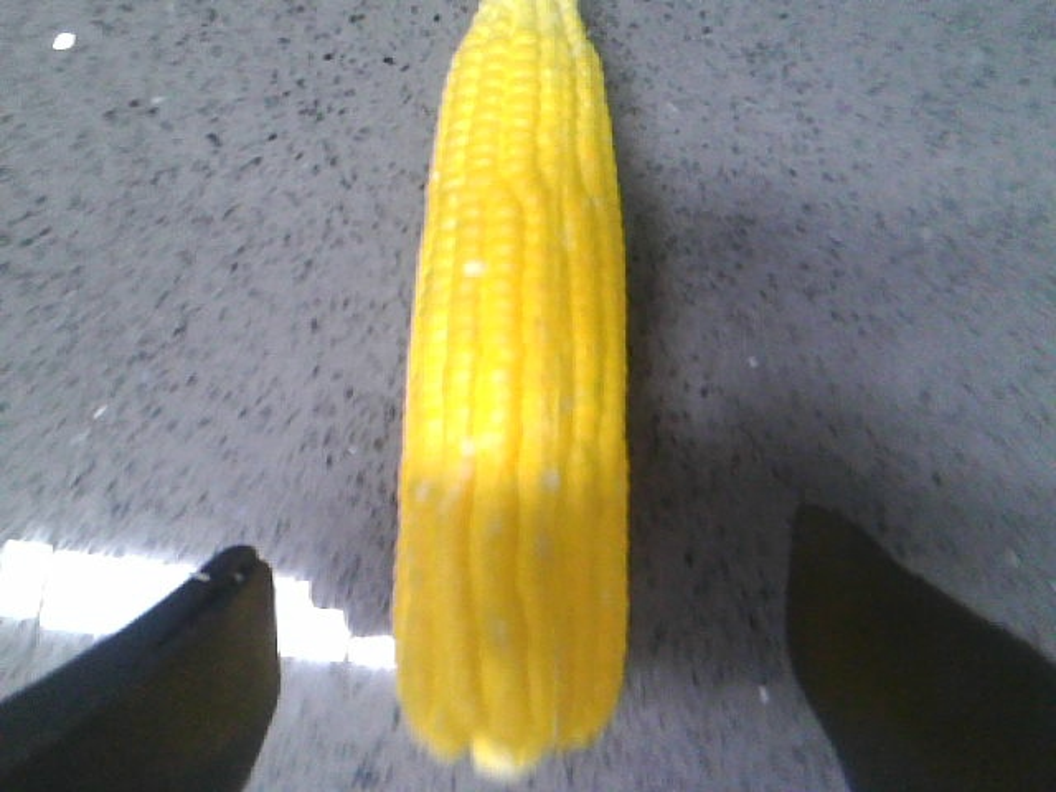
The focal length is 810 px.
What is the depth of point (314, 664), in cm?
19.9
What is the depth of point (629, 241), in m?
0.214
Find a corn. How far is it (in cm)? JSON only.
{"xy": [512, 545], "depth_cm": 15.7}
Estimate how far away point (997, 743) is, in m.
0.071
